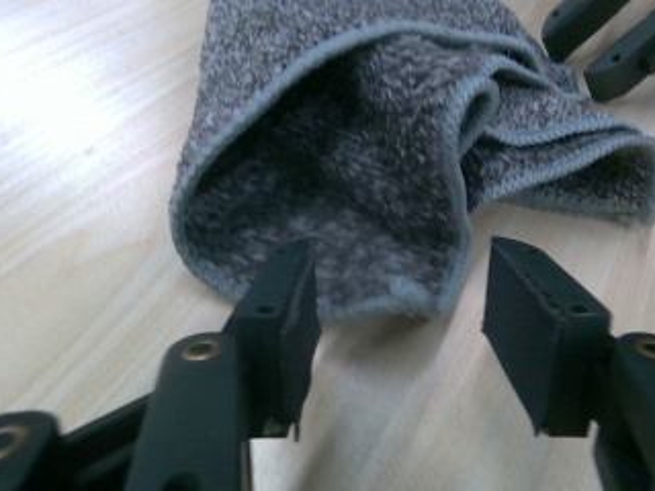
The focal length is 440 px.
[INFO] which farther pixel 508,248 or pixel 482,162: pixel 482,162
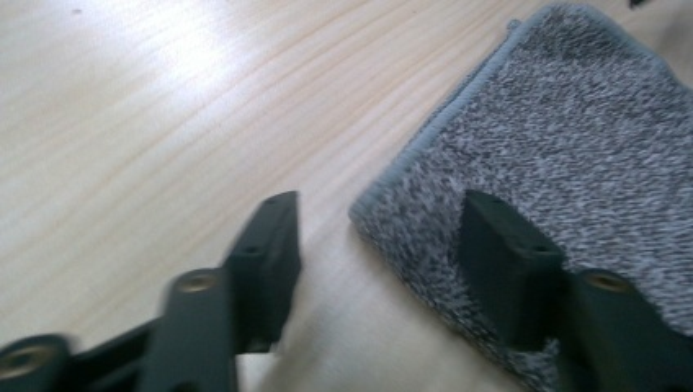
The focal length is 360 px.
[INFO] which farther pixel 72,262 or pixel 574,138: pixel 574,138
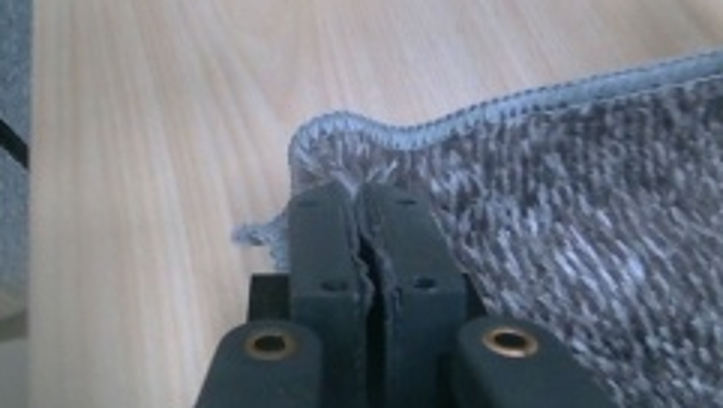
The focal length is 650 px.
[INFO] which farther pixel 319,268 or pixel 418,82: pixel 418,82
